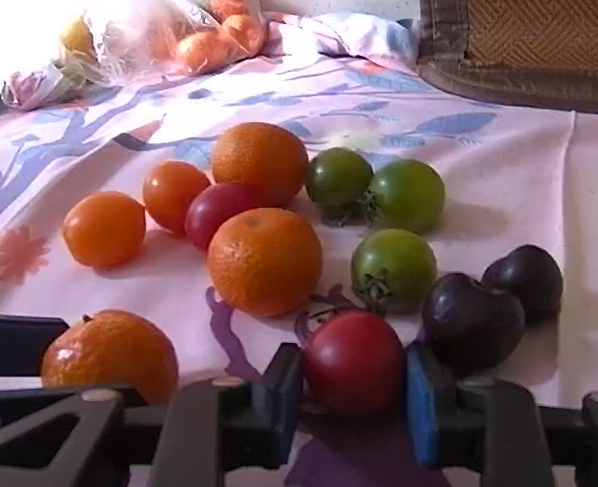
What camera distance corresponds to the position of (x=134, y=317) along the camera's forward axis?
0.158 metres

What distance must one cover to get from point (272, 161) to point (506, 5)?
0.860 feet

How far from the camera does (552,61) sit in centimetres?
36.5

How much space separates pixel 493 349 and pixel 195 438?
10.0cm

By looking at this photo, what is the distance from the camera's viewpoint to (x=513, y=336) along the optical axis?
6.04 inches

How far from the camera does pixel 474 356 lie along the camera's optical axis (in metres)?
0.153

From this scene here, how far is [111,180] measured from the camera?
0.293 m

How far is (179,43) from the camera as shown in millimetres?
432

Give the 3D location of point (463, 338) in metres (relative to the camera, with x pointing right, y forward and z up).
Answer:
(0.044, 0.153, -0.026)

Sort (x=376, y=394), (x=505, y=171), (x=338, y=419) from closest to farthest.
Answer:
(x=376, y=394)
(x=338, y=419)
(x=505, y=171)

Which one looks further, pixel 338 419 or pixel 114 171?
pixel 114 171

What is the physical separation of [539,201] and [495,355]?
10.2 cm

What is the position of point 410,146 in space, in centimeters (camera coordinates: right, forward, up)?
(5.4, 28.2, 4.7)

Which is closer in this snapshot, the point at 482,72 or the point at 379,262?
the point at 379,262

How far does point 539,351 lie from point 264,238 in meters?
0.092

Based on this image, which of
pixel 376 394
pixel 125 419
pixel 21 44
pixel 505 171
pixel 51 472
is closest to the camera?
pixel 51 472

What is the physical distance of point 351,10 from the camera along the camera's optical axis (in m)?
0.455

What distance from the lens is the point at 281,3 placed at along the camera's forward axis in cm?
47.6

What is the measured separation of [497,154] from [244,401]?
0.206 metres

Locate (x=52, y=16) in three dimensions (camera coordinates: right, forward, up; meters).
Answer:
(-0.208, 0.436, 0.185)

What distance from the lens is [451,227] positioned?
0.738ft

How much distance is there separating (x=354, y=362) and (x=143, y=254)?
12.9 cm

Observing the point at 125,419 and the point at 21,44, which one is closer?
the point at 125,419
